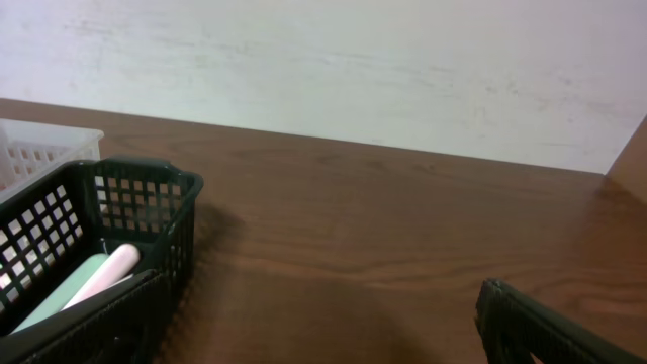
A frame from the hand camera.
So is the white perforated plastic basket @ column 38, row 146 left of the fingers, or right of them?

It's left for the white perforated plastic basket @ column 38, row 146.

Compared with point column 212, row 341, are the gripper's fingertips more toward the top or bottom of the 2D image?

The gripper's fingertips are nearer the top of the 2D image than point column 212, row 341.

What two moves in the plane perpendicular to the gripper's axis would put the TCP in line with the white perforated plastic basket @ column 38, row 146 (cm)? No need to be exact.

To center the white perforated plastic basket @ column 38, row 146 on the tool axis, the gripper moves 30 centimetres left and 4 centimetres down.

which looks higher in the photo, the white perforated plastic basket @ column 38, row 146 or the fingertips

In the photo, the white perforated plastic basket @ column 38, row 146 appears higher than the fingertips.

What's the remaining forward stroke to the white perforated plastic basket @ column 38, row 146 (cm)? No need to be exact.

Approximately 25 centimetres.

